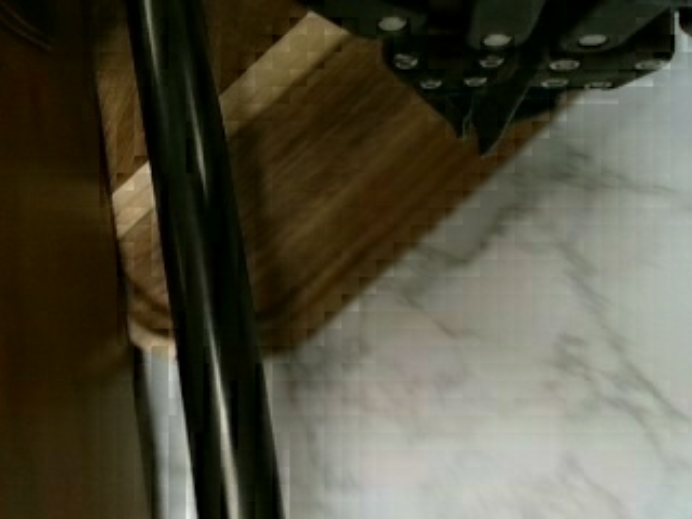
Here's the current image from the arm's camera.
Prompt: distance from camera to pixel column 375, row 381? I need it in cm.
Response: 24.6 centimetres from the camera.

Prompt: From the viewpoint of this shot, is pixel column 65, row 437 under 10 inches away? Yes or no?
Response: Yes

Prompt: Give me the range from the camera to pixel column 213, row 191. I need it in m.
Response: Close to 0.180 metres.

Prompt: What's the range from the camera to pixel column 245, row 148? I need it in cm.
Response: Its depth is about 24.8 centimetres.

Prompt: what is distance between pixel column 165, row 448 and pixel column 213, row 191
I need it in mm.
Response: About 116 millimetres, straight-line.

